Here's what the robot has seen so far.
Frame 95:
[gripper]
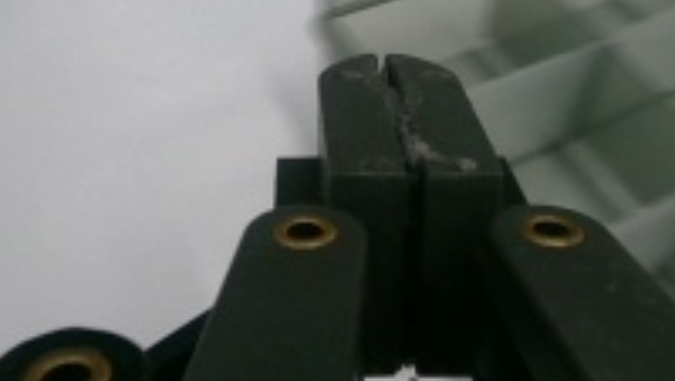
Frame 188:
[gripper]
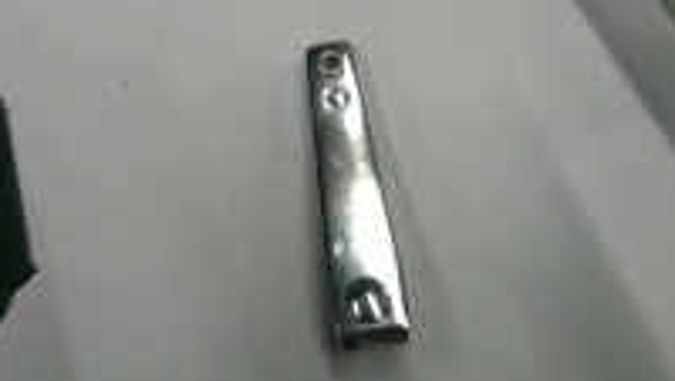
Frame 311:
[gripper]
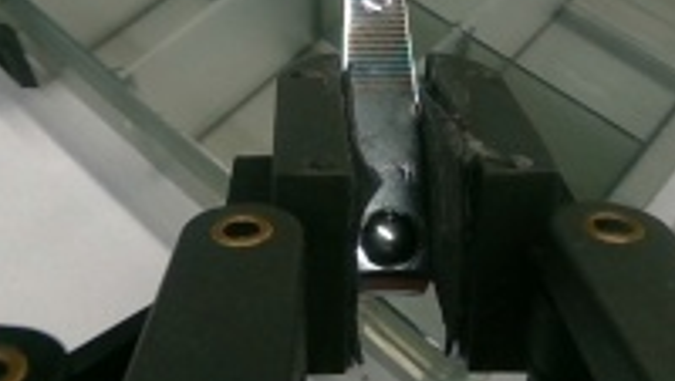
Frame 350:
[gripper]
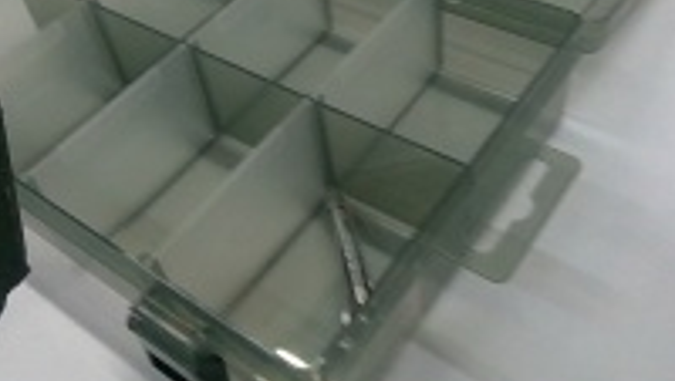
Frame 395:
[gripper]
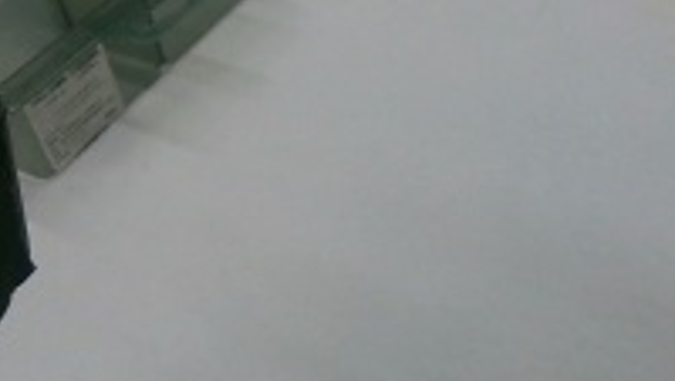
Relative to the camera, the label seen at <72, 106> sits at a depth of 24 cm.
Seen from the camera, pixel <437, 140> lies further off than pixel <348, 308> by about 4 cm.
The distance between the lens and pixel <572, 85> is 25 cm.
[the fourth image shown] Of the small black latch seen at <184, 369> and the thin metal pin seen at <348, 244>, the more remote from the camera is the thin metal pin.
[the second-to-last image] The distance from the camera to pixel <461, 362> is 19 cm.
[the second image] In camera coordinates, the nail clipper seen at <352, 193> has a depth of 13 cm.
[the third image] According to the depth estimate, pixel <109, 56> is 22 cm from the camera.
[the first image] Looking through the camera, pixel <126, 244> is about 21 cm away.
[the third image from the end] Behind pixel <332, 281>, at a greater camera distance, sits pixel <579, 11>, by 14 cm.
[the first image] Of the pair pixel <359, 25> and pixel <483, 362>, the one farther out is pixel <359, 25>.
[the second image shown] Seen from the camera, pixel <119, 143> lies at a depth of 14 cm.
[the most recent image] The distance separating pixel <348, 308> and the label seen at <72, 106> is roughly 11 cm.
